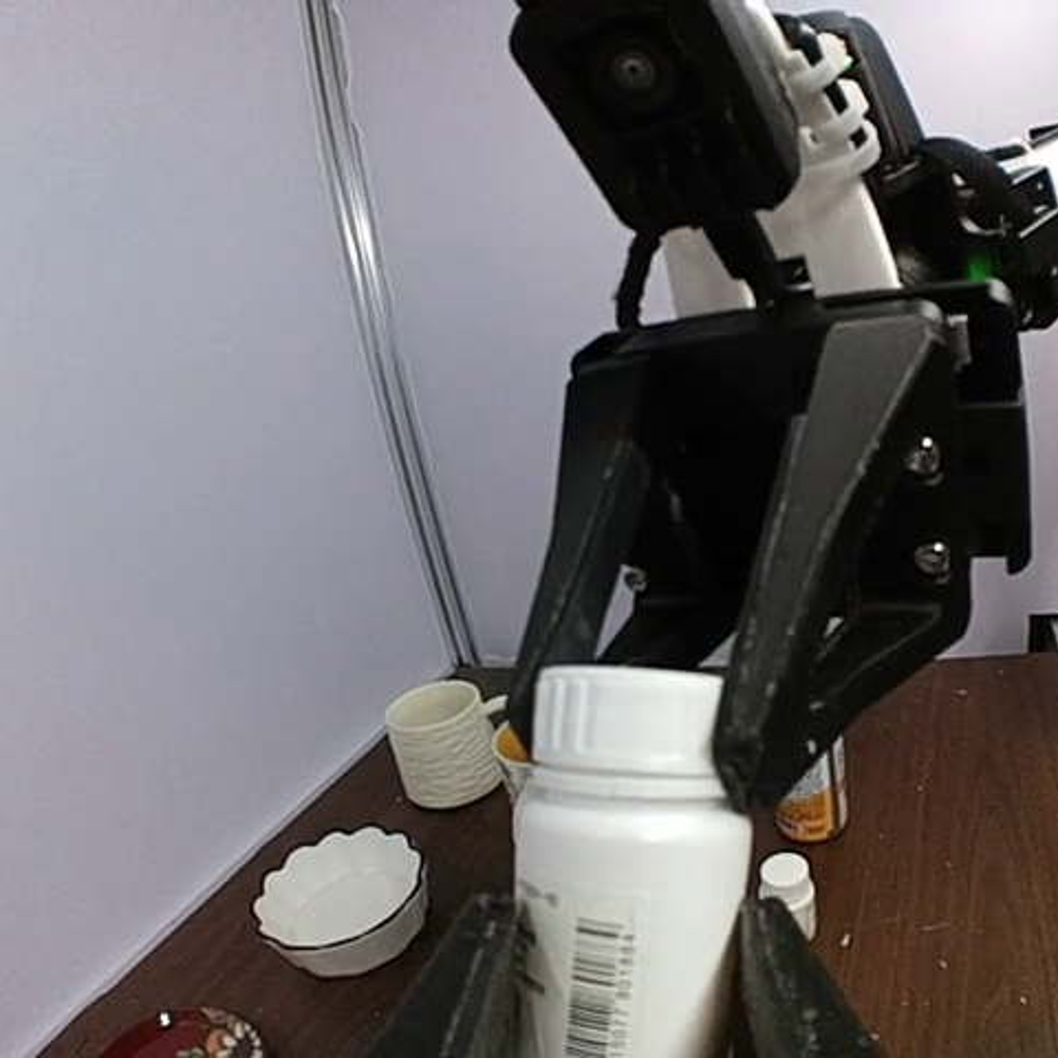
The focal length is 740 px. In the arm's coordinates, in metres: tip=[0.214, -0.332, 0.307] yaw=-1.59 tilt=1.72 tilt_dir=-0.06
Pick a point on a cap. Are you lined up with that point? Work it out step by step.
Cap: at (605, 717)
Spot straight below the gripper: (626, 937)
Offset right in the picture ~ 0.005 m (as if seen from straight overhead; perspective puts the point's pixel left of the landing spot)
Offset up in the picture ~ 0.003 m
Picture right, in the arm's axes = (cos(yaw), sin(yaw)) = (cos(-1.59), sin(-1.59)) = (-0.019, -1.000)
Picture up, in the arm's axes = (-sin(yaw), cos(yaw)) = (1.000, -0.019)
Move = offset right * picture right + offset up * picture up = 0.005 * (-0.019, -1.000) + 0.003 * (1.000, -0.019) = (0.003, -0.005) m
New position = tip + move = (0.214, -0.332) + (0.003, -0.005) = (0.217, -0.337) m
Length of the move = sqrt(0.003**2 + (-0.005)**2) = 0.006 m
Lined up (within 0.02 m)? 0.006 < 0.02, so yes
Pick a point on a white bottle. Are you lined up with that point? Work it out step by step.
White bottle: at (633, 849)
Spot straight below the gripper: (626, 937)
Offset right in the picture ~ 0.005 m
Offset up in the picture ~ -0.007 m (as if seen from straight overhead; perspective puts the point's pixel above the landing spot)
Picture right, in the arm's axes = (cos(yaw), sin(yaw)) = (cos(-1.59), sin(-1.59)) = (-0.019, -1.000)
Picture up, in the arm's axes = (-sin(yaw), cos(yaw)) = (1.000, -0.019)
Move = offset right * picture right + offset up * picture up = 0.005 * (-0.019, -1.000) + (-0.007) * (1.000, -0.019) = (-0.007, -0.005) m
New position = tip + move = (0.214, -0.332) + (-0.007, -0.005) = (0.207, -0.337) m
Length of the move = sqrt((-0.007)**2 + (-0.005)**2) = 0.009 m
Lined up (within 0.02 m)? 0.009 < 0.02, so yes
